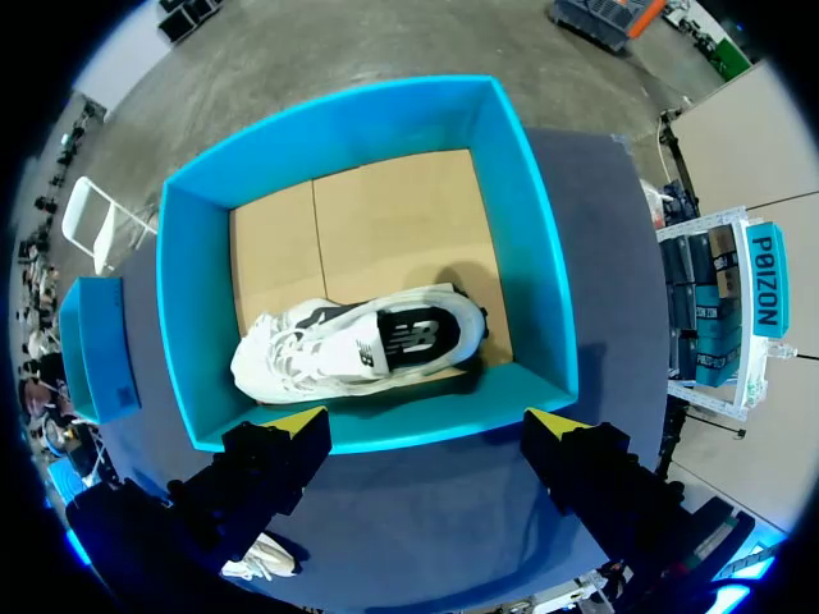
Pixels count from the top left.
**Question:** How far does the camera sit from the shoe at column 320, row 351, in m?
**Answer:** 0.229 m

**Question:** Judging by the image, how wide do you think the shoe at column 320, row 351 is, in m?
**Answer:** 0.080 m

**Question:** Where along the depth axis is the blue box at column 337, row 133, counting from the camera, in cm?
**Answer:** 22.5 cm

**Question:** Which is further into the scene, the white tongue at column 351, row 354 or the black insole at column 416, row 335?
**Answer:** The black insole

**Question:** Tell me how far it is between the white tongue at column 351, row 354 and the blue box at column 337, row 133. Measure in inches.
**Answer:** 8.9 in

